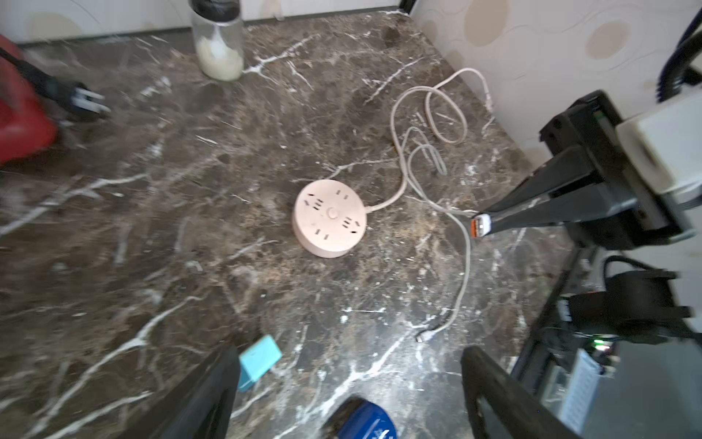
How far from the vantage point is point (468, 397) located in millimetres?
89

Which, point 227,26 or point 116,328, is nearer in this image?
point 116,328

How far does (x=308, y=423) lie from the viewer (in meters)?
0.266

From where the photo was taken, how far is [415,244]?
1.315 ft

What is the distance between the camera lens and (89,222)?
26.4 centimetres

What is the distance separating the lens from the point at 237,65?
0.385 m

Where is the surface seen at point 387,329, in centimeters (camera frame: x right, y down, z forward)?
(5.2, 14.0, 33.4)

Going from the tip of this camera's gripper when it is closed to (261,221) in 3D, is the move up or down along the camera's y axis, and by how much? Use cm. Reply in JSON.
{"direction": "up", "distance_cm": 4.7}

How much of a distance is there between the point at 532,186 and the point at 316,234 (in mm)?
226

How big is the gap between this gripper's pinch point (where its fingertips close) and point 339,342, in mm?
232

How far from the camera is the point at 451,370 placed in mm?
344

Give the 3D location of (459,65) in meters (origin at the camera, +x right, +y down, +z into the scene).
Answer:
(0.316, -0.406, 0.699)

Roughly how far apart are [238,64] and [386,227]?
33.5 centimetres

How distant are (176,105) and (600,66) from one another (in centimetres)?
79.5

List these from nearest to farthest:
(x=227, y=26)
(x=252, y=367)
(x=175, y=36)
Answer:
(x=252, y=367), (x=227, y=26), (x=175, y=36)

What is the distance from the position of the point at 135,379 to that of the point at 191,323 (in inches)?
2.34

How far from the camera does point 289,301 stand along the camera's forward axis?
0.998ft

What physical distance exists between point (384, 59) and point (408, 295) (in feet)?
1.610

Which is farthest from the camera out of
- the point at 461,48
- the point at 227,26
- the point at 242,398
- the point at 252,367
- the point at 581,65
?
the point at 461,48

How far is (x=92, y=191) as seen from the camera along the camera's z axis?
0.275 meters

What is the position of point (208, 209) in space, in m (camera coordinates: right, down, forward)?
(-0.177, -0.011, 0.311)

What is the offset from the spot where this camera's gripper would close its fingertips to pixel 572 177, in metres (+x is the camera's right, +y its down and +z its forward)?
(0.153, -0.077, 0.073)

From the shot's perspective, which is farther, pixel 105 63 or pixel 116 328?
pixel 105 63

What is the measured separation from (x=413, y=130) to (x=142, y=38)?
0.470 meters

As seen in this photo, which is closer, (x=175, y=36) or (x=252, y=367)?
(x=252, y=367)

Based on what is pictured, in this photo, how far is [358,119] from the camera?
18.20 inches

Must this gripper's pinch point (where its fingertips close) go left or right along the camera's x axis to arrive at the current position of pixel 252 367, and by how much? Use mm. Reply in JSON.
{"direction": "left", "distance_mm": 91}
